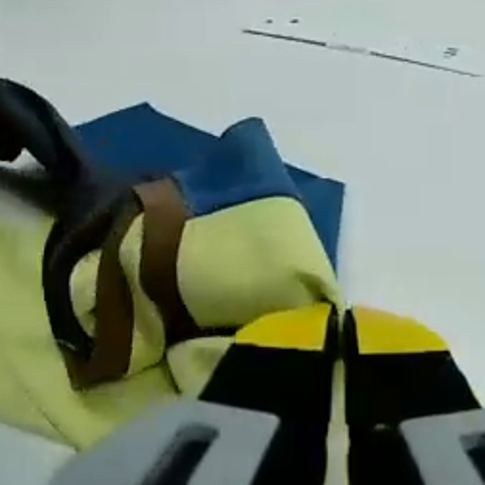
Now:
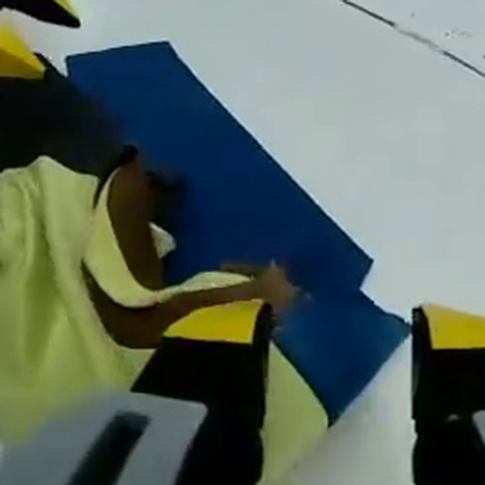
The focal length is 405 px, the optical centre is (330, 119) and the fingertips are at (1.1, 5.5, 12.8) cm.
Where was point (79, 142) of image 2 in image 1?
[107, 193]
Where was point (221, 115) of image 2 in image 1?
[224, 147]
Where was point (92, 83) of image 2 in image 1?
[96, 148]
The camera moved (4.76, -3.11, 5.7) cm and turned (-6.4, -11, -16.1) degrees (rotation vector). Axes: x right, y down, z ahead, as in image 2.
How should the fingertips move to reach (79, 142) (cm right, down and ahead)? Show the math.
In image 1: (107, 193)
Lens distortion: large, but it mostly cancels out here
Corrected for the turn = (107, 193) rotated by (6.4, 11, 16.1) degrees = (195, 95)
Shift in x = 195 − 79 = 116 px
Pixels from centre = 195 − 330 = -135 px
Depth = (focal length × move right − pixels from centre × move ahead) / shift = (405 × 4.76 − (-135) × 5.7) / 116 = (1927.8 − (-769.5)) / 116 = 2697.3 / 116 = 23.3 cm
Right of the camera ≈ -16.8 cm
Down from the camera ≈ 1.6 cm
Offset = (right, down, depth) − fingertips = (-16.8, 1.6, 23.3) − (1.1, 5.5, 12.8) = (-17.9, -3.9, 10.5) cm
If I closed now, would that point be between the fingertips? no
